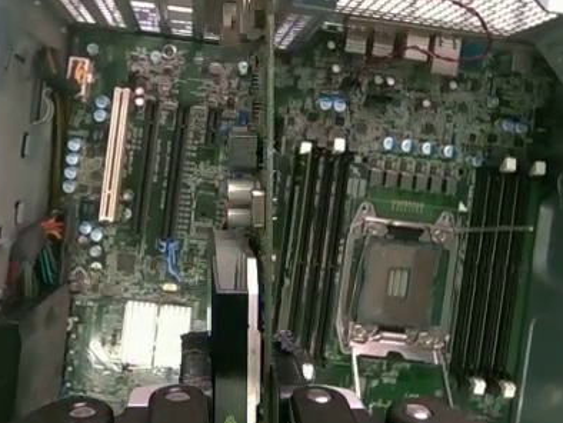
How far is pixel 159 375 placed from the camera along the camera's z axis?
1.224ft

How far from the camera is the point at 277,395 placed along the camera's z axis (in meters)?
0.126

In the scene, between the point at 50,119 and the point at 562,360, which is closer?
the point at 50,119

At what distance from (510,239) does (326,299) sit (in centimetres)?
13.2

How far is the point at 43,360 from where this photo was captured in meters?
0.297

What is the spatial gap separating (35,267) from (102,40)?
0.155 metres

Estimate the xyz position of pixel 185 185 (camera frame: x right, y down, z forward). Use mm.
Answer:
(-64, -18, 369)

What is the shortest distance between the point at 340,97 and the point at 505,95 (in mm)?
114

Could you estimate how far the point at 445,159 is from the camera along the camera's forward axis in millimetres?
394

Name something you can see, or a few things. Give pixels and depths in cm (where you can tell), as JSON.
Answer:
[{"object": "gpu", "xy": [237, 313]}, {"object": "motherboard", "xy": [172, 299], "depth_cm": 37.1}, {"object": "CPU socket", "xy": [392, 285], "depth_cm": 39.4}]

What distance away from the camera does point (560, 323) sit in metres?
0.377

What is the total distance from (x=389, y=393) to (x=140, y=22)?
295 millimetres

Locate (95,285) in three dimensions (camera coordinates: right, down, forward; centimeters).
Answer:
(-12.3, 4.9, 36.4)

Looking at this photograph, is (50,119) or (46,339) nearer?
(46,339)

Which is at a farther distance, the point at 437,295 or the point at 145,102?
the point at 437,295

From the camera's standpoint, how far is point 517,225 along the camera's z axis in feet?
1.319

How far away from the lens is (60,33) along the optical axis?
0.331 meters

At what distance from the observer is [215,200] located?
37.2 cm
